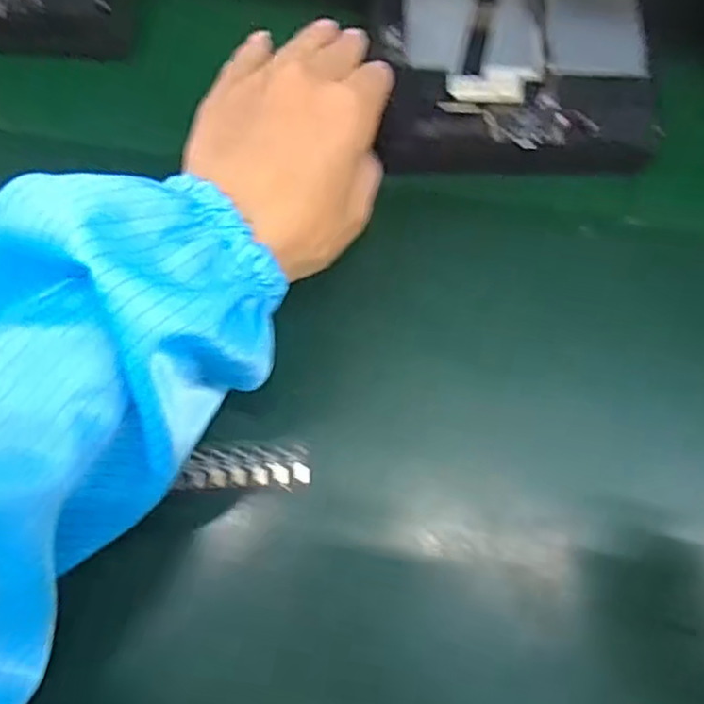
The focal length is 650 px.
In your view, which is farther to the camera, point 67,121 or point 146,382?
point 67,121

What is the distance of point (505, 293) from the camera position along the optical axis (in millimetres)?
353

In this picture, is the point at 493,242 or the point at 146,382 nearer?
the point at 146,382

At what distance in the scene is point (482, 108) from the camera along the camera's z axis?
35.7 centimetres

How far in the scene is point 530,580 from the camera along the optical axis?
0.342 meters

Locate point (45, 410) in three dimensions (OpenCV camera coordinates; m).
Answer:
(-0.102, 0.022, 0.226)

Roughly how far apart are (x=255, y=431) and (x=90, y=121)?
8.48 inches

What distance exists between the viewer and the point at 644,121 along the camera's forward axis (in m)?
0.347

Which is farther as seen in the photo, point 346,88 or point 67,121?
point 67,121

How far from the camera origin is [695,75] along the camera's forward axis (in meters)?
0.381

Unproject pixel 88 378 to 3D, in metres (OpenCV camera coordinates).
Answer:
(-0.090, 0.011, 0.233)

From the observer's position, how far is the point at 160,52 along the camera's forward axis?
42.2 centimetres

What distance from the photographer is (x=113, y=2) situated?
0.400 meters

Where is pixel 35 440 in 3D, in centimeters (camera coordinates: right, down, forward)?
(-10.4, 3.1, 22.3)

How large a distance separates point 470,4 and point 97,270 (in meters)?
0.277

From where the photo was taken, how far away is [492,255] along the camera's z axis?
35.3 cm

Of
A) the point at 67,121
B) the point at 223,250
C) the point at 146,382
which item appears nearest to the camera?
the point at 146,382

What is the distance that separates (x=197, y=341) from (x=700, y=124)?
309 mm

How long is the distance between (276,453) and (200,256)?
112mm

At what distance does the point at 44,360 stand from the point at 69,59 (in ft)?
0.778

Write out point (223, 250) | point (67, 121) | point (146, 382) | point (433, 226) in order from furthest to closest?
point (67, 121), point (433, 226), point (223, 250), point (146, 382)

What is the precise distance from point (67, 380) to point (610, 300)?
0.856 feet

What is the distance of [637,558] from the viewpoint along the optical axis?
0.316 meters
